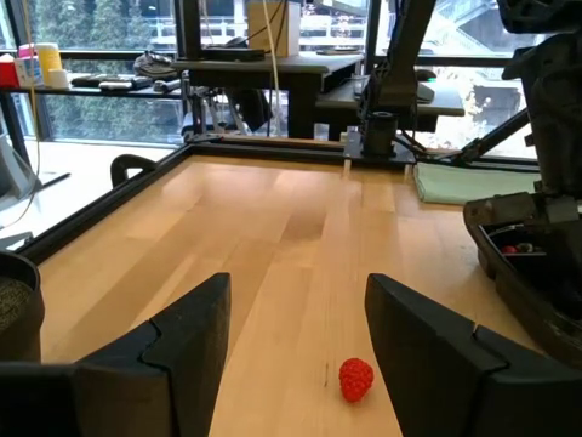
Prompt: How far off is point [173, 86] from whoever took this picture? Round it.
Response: 2.22 meters from the camera.

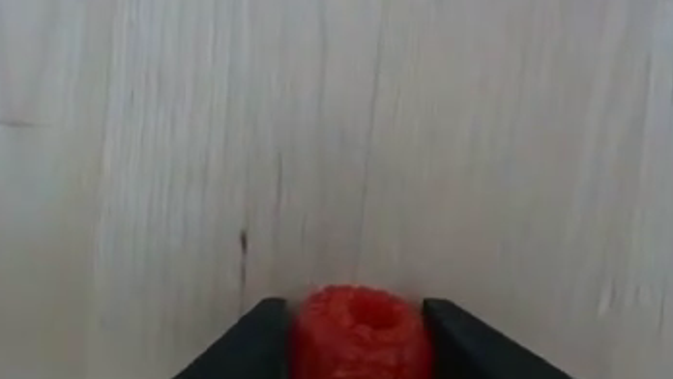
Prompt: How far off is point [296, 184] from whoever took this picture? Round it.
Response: 0.12 meters from the camera.

